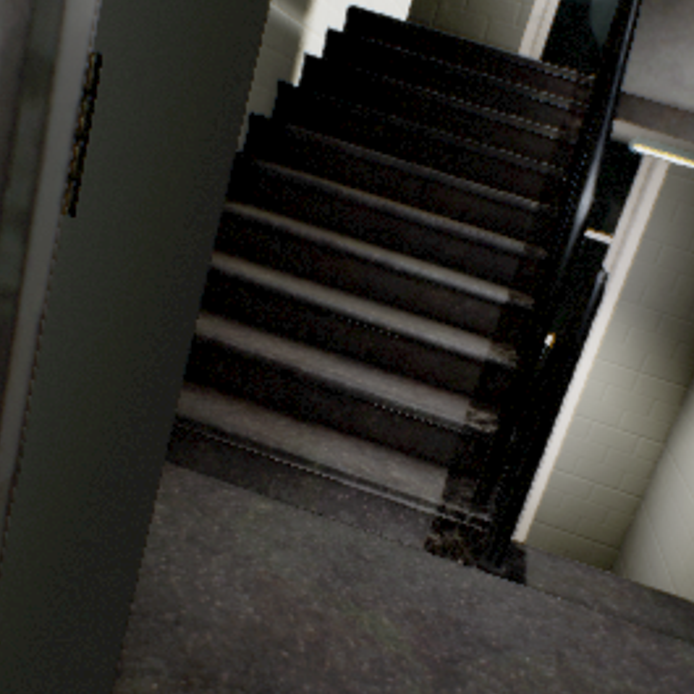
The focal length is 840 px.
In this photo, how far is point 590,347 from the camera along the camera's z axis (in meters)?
6.68

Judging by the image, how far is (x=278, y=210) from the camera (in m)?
3.65

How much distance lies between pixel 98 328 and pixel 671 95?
13.7 feet

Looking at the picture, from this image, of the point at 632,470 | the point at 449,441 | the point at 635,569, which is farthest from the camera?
the point at 632,470

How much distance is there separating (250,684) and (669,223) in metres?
5.67

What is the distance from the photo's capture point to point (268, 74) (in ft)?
13.0

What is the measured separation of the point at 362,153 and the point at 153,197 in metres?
2.78

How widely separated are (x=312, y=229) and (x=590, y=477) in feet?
14.3

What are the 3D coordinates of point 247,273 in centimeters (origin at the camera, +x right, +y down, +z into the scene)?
(-35, -25, 310)

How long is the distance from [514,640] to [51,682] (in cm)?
127

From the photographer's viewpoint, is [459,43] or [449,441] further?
[459,43]

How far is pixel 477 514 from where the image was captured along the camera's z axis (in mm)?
2438

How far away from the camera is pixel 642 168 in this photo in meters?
6.54

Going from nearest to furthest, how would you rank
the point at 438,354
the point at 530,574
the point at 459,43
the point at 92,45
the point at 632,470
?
the point at 92,45
the point at 530,574
the point at 438,354
the point at 459,43
the point at 632,470

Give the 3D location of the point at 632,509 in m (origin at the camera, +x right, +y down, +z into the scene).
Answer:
(2.41, 1.39, 6.85)

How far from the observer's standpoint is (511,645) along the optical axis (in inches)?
83.1

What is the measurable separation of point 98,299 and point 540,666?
1.53 meters

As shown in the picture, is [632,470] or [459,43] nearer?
[459,43]

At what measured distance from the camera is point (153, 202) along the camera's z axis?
3.69 feet

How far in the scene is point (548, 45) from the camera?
656cm

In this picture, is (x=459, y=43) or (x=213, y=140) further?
(x=459, y=43)

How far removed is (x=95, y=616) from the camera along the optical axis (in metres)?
1.35

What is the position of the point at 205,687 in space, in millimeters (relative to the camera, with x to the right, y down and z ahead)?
(-282, 691, 1651)
